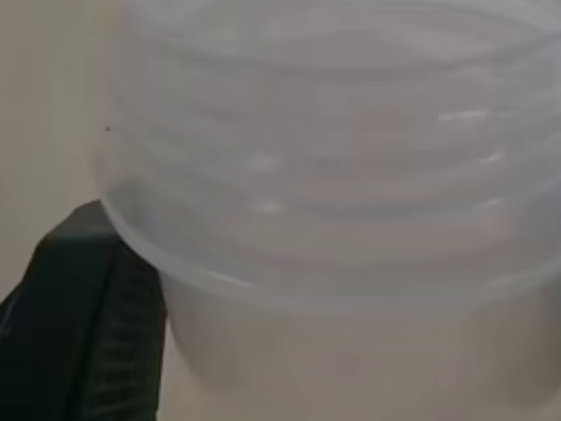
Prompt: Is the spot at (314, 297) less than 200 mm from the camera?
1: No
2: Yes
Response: 2

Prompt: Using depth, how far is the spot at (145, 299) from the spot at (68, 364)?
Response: 13 mm

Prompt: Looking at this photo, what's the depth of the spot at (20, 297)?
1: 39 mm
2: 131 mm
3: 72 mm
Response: 3

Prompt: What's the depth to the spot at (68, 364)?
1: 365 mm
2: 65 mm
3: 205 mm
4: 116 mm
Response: 2

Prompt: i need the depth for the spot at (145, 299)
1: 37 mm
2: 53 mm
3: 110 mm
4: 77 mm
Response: 4

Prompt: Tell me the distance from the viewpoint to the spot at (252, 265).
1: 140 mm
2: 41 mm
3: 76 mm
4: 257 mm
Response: 3

